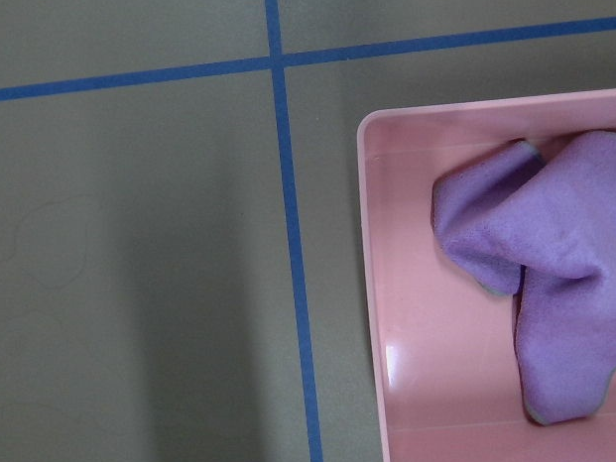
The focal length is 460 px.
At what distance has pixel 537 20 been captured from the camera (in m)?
0.354

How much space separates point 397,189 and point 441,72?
98 mm

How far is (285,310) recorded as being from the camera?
36.8cm

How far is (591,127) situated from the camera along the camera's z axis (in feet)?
1.086

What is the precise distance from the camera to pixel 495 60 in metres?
0.357

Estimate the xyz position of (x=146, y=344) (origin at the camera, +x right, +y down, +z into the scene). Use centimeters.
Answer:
(-13.1, 9.2, 37.3)

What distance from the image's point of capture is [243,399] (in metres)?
0.371

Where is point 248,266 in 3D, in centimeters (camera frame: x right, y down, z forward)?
(-4.8, 2.8, 36.8)

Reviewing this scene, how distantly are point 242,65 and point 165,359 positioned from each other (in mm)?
244

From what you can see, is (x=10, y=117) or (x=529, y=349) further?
(x=10, y=117)

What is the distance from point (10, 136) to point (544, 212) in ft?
1.352

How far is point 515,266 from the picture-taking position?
1.130ft

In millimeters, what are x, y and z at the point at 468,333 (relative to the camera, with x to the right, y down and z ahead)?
(127, 81, 363)

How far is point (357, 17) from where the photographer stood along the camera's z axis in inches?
14.15

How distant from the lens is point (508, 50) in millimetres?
356

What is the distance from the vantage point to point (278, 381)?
0.370 meters

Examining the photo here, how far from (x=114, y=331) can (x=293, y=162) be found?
7.88 inches

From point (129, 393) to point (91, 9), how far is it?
313 mm

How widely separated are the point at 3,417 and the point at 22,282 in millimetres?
115

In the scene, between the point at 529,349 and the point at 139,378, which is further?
the point at 139,378
